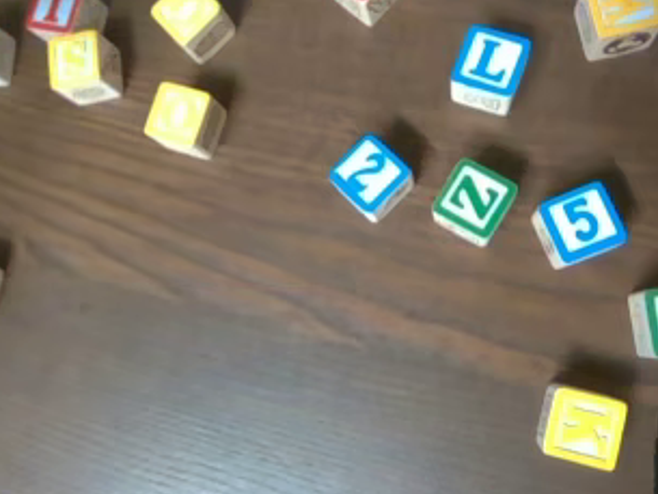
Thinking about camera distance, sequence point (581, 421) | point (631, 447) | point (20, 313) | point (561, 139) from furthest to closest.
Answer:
point (20, 313), point (561, 139), point (631, 447), point (581, 421)

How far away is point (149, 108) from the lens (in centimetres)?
39.9

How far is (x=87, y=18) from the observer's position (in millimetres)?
393

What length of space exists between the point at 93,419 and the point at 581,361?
0.26 metres

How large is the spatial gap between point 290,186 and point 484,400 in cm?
14.8

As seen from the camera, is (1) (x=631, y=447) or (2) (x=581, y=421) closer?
(2) (x=581, y=421)

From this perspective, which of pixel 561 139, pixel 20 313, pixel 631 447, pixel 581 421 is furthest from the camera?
pixel 20 313

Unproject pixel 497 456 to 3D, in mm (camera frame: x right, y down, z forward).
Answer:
(81, 102, 345)

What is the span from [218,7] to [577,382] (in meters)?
0.26

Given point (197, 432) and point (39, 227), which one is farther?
point (39, 227)

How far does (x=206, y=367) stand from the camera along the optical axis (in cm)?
37.5

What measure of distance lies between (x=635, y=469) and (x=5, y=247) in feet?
1.18

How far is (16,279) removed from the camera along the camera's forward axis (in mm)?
401

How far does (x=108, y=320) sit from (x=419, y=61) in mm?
222

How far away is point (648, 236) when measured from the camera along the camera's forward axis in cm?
34.6

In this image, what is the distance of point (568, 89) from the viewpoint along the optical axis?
1.183 feet

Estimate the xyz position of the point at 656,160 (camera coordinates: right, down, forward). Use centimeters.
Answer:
(15.8, -4.2, 35.0)

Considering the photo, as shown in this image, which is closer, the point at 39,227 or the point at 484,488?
the point at 484,488

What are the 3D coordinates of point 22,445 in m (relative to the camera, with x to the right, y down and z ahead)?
(-0.176, 0.114, 0.388)

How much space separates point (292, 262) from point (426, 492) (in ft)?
0.44

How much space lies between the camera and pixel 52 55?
381 millimetres

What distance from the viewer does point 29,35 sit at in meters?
0.42

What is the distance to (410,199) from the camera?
36.7 centimetres
